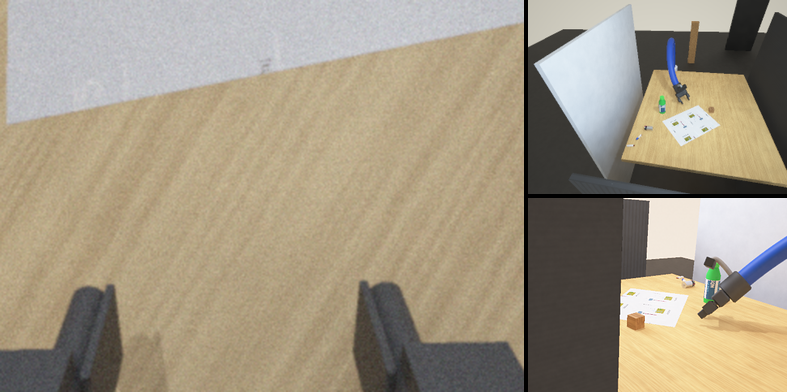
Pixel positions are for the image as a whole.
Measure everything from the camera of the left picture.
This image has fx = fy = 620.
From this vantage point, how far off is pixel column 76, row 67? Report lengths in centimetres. Roughly 16.6cm.
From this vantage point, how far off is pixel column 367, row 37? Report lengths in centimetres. Roughly 14.7cm.
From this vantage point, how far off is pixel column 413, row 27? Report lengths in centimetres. Roughly 14.5cm.
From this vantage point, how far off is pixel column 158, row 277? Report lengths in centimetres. Roughly 14.9cm.
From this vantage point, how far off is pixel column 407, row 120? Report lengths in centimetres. Roughly 14.1cm.
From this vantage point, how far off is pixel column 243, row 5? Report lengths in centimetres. Roughly 15.7cm.
